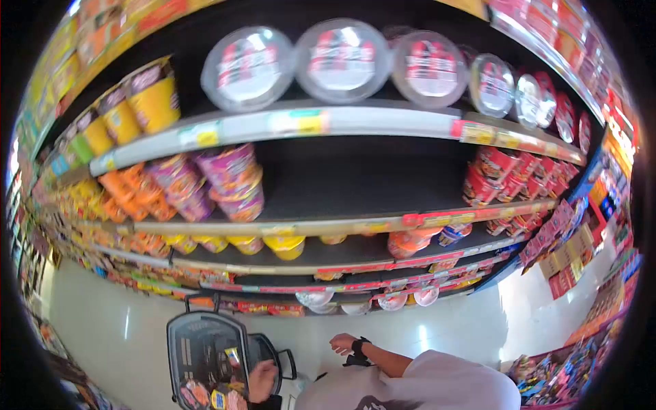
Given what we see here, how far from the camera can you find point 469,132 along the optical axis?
302mm

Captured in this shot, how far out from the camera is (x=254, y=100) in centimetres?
28.6

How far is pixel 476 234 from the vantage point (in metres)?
0.777

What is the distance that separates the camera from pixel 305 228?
49.2 centimetres

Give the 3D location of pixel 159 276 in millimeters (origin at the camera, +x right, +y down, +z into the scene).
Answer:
(-962, 432, 858)

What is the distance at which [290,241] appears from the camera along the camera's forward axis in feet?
2.195

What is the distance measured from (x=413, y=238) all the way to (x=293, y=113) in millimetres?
508

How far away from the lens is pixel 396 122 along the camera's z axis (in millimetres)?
300

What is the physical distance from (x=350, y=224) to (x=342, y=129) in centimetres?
25.3

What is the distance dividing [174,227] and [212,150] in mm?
317

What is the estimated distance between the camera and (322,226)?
488mm

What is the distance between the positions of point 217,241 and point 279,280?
363 mm

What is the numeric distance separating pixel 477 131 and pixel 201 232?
2.241ft

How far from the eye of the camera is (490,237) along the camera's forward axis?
29.39 inches

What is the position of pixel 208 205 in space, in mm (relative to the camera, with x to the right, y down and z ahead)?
(-312, 12, 489)

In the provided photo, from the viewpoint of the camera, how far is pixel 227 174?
363 millimetres

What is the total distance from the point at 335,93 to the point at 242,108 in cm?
14.8

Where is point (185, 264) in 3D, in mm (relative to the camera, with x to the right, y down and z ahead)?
(-664, 299, 792)
